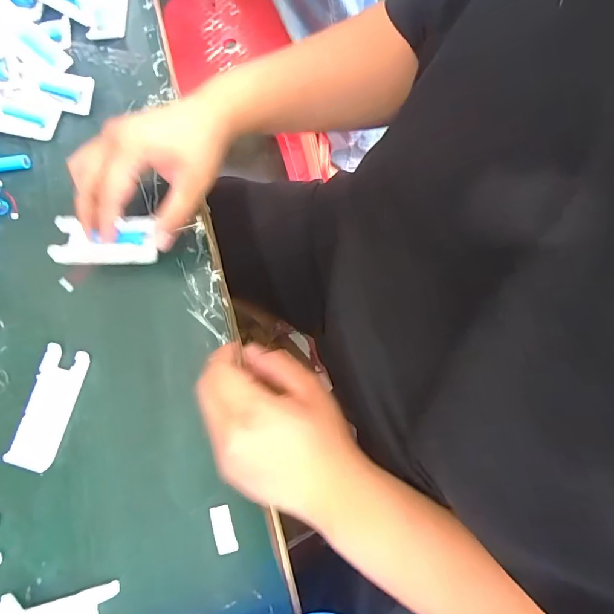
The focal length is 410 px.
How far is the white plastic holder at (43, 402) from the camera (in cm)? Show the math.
Edge pixels: (78, 350), (29, 471)
Real size ≈ 11.8 cm
Apparent size = √((78 - 29)² + (471 - 350)²) = 131 px
Distance = focal length × real size / apparent size = 410 × 11.8 / 131 = 36.9 cm
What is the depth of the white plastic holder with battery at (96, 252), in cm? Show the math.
Edge pixels: (47, 247), (157, 247)
Real size ≈ 10.0 cm
Apparent size = 157 - 47 = 110 px
Distance = focal length × real size / apparent size = 410 × 10.0 / 110 = 37.3 cm
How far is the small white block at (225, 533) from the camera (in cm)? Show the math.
Edge pixels: (217, 506), (229, 554)
Real size ≈ 4.1 cm
Apparent size = √((229 - 217)² + (554 - 506)²) = 49 px
Distance = focal length × real size / apparent size = 410 × 4.1 / 49 = 34.3 cm
